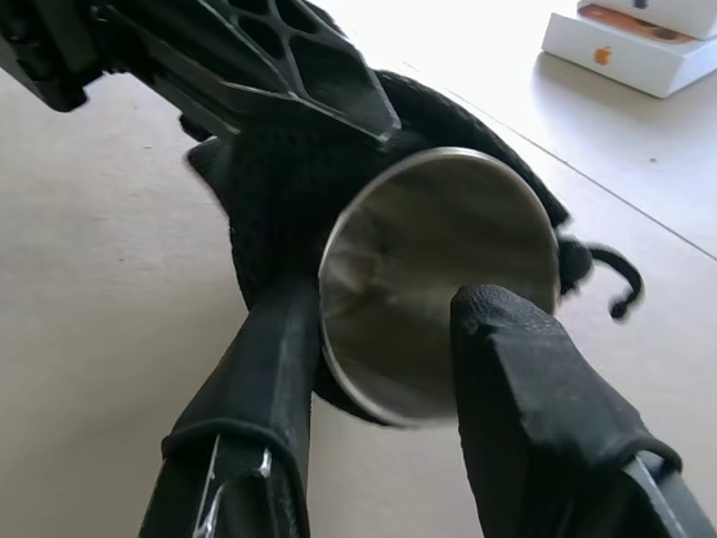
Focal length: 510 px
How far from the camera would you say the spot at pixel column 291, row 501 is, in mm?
Its depth is about 60 millimeters.
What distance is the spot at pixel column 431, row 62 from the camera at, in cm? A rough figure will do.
Looks like 36 centimeters.
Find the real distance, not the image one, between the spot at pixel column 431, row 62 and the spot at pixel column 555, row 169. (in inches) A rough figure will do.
About 5 inches apart.
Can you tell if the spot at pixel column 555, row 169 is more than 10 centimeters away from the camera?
yes
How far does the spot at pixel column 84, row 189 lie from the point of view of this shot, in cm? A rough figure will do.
It's 25 centimeters away.
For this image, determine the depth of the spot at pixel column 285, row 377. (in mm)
The spot at pixel column 285, row 377 sits about 64 millimeters away.
